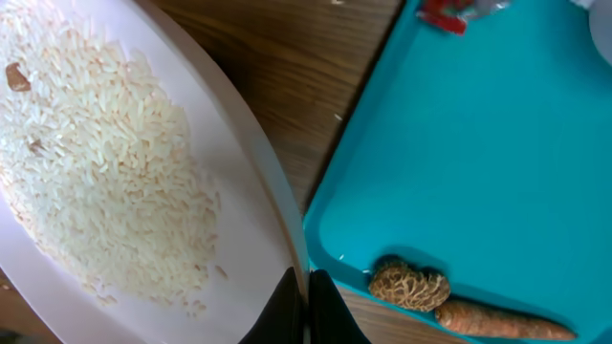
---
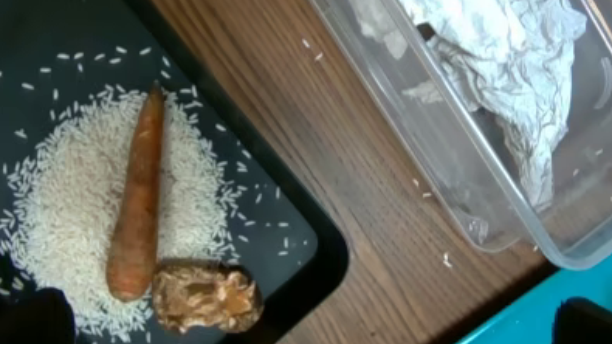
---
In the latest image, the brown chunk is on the left.
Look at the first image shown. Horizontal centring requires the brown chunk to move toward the left.
